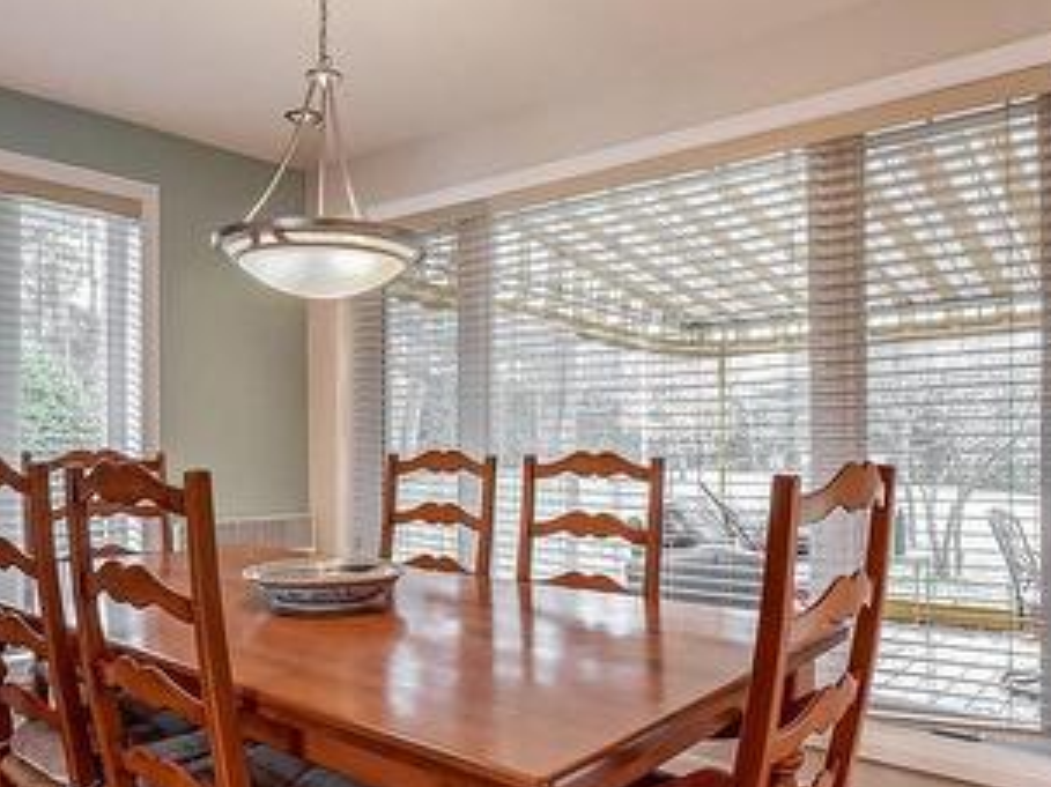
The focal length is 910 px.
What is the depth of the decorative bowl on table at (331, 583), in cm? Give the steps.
Opposite edges: (245, 578), (399, 578)
True size ≈ 33.2 cm
Size in the image = 399 − 245 = 154 px
Depth = focal length × true size / size in the image = 910 × 33.2 / 154 = 196.2 cm
